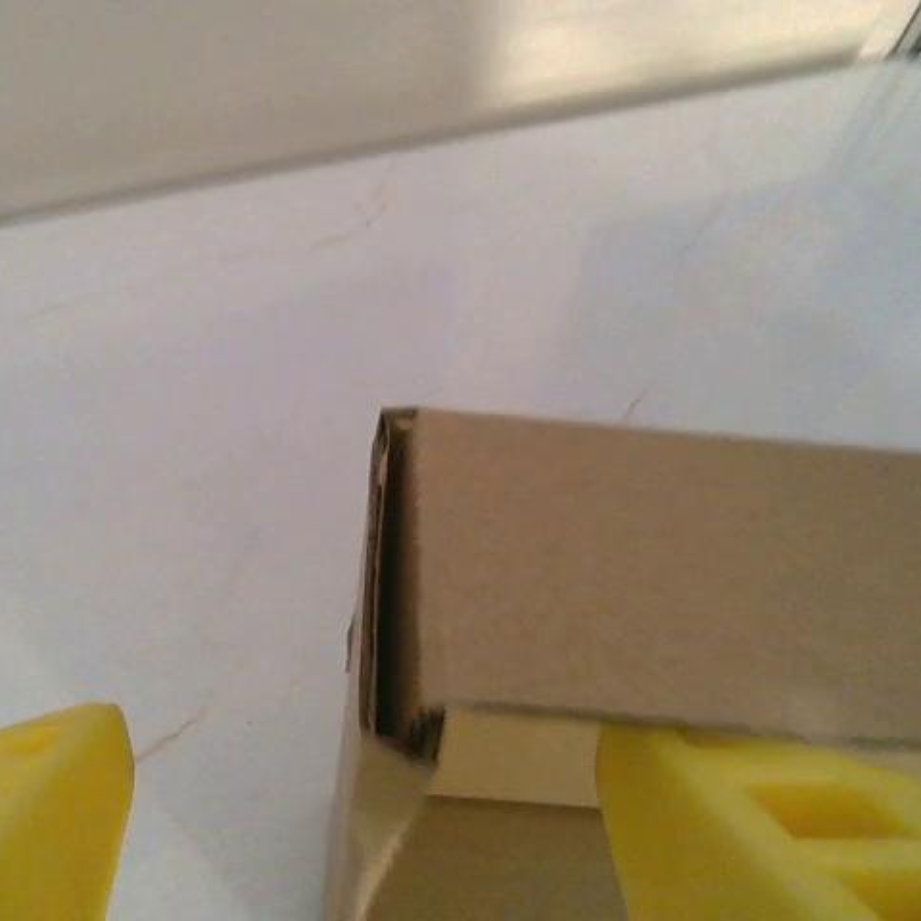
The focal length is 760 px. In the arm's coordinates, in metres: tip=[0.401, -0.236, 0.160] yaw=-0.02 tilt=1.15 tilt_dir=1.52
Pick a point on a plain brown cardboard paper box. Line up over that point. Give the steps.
Plain brown cardboard paper box: at (570, 576)
Spot straight below the gripper: (364, 740)
Error right in the picture ~ 0.024 m
Error up in the picture ~ 0.013 m
Picture right, in the arm's axes = (cos(yaw), sin(yaw)) = (cos(-0.02), sin(-0.02)) = (1.000, -0.020)
Picture up, in the arm's axes = (-sin(yaw), cos(yaw)) = (0.020, 1.000)
Move = error right * picture right + error up * picture up = 0.024 * (1.000, -0.020) + 0.013 * (0.020, 1.000) = (0.024, 0.013) m
Target = tip + move = (0.401, -0.236) + (0.024, 0.013) = (0.425, -0.223) m
Length of the move = sqrt(0.024**2 + 0.013**2) = 0.027 m
Lined up before moving (within 0.02 m)? 0.027 >= 0.02, so no
